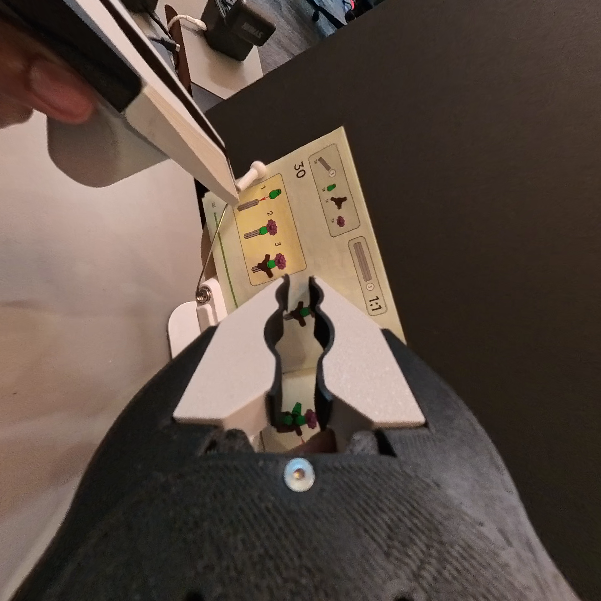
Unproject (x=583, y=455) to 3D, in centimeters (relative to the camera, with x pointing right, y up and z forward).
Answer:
(12.1, -6.7, 10.8)

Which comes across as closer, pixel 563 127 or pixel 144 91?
pixel 144 91

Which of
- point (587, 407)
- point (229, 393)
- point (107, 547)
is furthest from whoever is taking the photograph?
point (587, 407)

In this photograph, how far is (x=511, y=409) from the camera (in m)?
0.118

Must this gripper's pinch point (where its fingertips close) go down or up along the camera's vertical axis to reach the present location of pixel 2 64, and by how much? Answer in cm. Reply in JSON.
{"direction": "up", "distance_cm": 6.2}

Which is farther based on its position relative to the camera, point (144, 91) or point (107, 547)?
point (144, 91)

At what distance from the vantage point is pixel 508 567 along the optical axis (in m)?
0.039

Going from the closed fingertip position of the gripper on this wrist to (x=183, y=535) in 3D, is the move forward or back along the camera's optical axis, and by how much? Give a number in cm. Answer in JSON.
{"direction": "back", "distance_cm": 11.0}

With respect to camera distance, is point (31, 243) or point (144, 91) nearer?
point (144, 91)

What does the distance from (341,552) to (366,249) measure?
0.420 feet

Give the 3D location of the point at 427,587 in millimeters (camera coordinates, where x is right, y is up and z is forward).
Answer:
(19, -43, 38)

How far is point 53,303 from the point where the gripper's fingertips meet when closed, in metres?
0.224

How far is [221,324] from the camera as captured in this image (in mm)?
95

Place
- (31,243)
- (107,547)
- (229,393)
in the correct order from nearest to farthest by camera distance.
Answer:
(107,547) → (229,393) → (31,243)

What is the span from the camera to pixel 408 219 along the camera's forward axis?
0.446 ft

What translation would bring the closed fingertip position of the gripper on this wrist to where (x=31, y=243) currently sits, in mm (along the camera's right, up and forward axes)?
(-231, 35, 64)

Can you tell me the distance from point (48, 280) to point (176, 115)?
215 millimetres

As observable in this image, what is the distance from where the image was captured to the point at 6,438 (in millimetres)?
185

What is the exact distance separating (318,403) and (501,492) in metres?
0.045

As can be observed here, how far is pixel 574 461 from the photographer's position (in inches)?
4.30

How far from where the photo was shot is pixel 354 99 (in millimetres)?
148

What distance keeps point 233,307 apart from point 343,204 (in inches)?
3.76

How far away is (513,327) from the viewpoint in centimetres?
11.8

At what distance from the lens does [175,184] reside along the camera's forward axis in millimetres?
319

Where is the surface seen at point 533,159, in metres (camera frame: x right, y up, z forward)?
(0.107, 0.065, 0.116)

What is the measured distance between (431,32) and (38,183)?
324 millimetres

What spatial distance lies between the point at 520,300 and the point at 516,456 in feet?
0.237
